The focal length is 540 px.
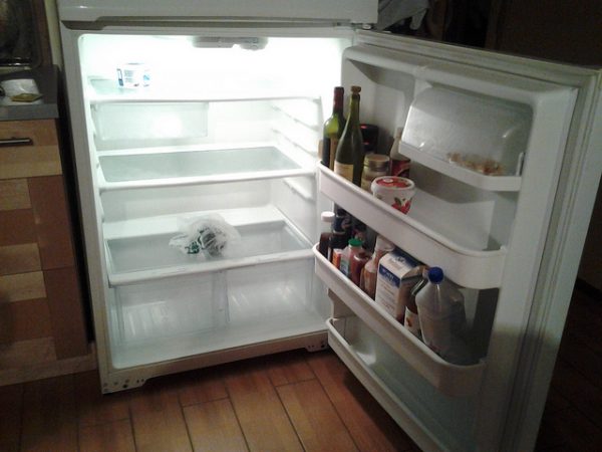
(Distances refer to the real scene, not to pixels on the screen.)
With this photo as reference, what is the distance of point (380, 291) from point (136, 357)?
86 cm

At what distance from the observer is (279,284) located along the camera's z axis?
6.75ft

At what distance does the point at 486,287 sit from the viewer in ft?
3.49

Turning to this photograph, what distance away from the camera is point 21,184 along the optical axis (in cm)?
150

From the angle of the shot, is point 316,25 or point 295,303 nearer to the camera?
point 316,25

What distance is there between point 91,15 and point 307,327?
1188 millimetres

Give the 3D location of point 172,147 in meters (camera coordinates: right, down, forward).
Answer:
(-0.48, -0.29, 2.02)

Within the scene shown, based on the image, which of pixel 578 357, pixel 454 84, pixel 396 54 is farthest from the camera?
pixel 578 357

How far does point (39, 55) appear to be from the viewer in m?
1.81

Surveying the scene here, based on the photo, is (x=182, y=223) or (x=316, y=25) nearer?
(x=316, y=25)

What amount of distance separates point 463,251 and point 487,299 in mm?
225

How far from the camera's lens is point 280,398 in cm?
173

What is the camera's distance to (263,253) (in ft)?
6.61

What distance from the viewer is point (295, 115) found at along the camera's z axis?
1963mm

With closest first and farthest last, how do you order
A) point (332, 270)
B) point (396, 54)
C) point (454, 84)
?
1. point (454, 84)
2. point (396, 54)
3. point (332, 270)

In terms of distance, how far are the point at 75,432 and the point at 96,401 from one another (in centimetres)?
13

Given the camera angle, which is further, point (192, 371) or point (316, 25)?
point (192, 371)

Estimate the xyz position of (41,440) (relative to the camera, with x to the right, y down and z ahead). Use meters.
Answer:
(-0.74, 0.62, 1.55)

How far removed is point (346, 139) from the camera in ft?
4.89

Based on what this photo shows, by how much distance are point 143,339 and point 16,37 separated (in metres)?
1.08

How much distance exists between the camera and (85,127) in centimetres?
138

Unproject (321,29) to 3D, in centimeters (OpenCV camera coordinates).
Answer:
(6, -55, 152)

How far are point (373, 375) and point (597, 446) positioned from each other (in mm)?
693
